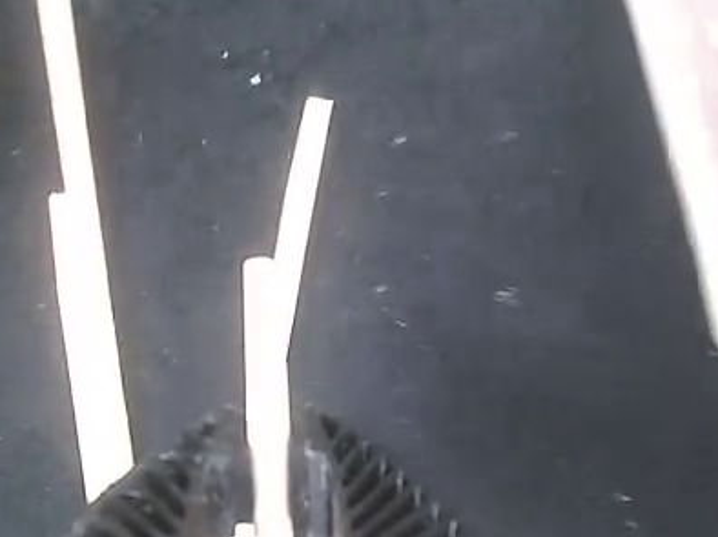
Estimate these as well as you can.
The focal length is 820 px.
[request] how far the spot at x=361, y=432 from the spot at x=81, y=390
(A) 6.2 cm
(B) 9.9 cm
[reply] (A) 6.2 cm
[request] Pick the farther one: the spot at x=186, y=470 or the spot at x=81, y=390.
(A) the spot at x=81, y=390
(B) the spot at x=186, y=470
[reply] (A) the spot at x=81, y=390
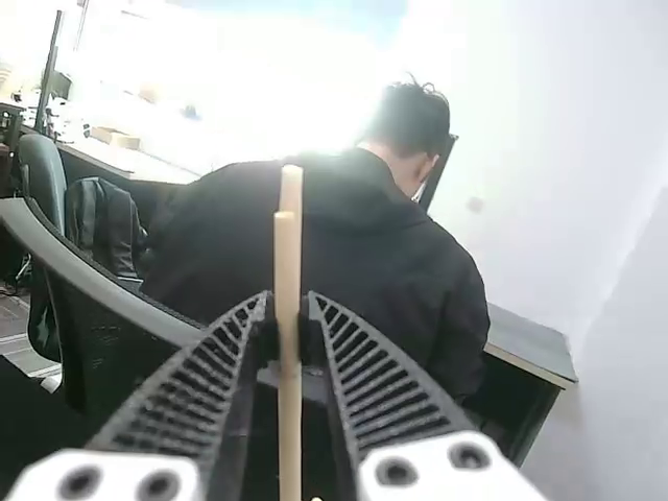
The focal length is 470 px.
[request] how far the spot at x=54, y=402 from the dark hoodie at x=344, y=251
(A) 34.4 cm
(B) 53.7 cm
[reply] (A) 34.4 cm
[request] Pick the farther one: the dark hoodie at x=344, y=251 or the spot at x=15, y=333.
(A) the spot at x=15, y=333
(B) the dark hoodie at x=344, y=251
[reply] (A) the spot at x=15, y=333
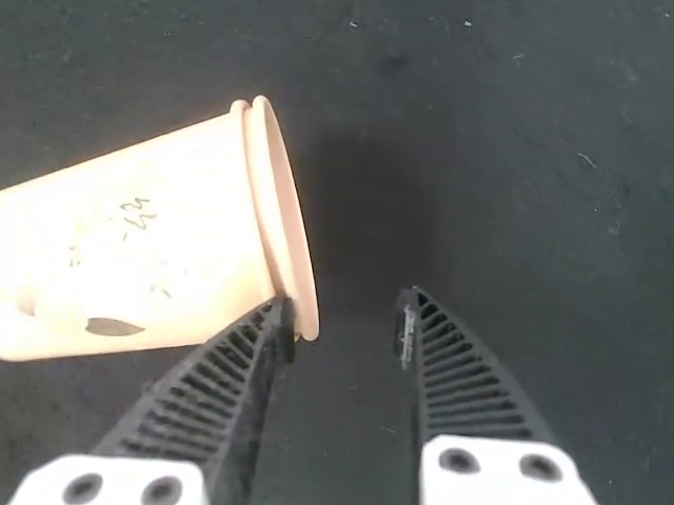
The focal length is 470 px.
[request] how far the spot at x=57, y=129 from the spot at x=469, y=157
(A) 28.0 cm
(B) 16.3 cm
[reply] (B) 16.3 cm
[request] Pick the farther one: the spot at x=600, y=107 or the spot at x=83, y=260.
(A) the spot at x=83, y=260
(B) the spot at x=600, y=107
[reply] (B) the spot at x=600, y=107
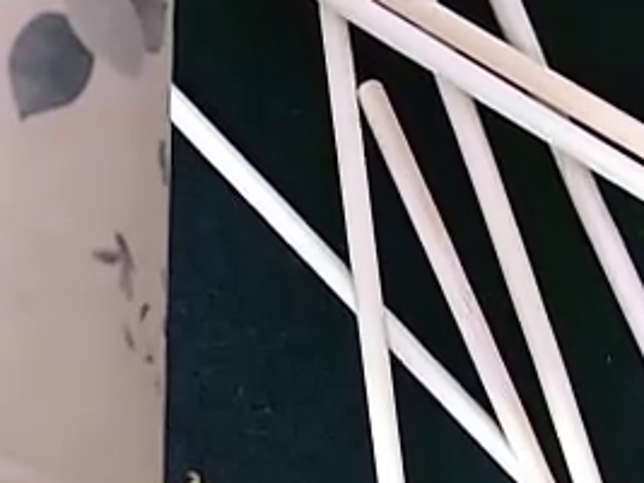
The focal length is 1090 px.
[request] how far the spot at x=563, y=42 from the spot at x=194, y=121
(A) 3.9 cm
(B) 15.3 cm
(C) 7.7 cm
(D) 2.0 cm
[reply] (C) 7.7 cm
